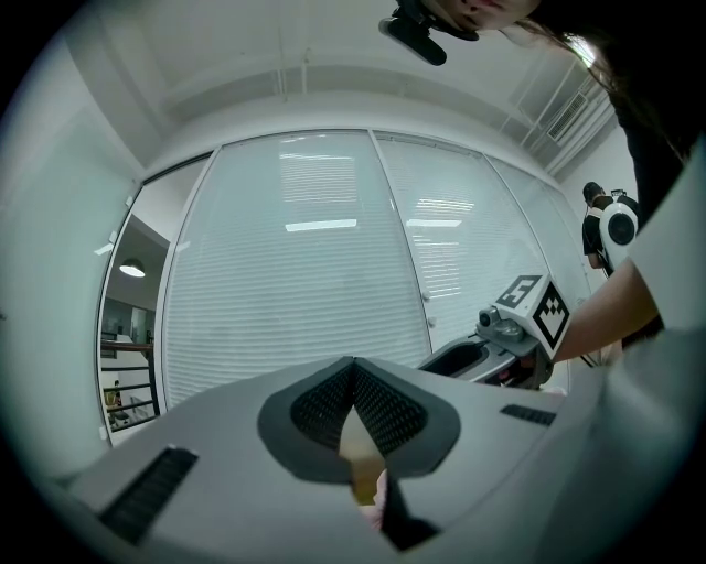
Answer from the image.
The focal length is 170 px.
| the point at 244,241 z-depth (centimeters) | 62.3 |
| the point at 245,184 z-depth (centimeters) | 72.2 |
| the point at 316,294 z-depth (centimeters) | 58.6 |
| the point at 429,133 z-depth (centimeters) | 105.1 |
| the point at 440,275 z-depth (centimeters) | 65.2 |
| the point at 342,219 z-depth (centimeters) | 69.7 |
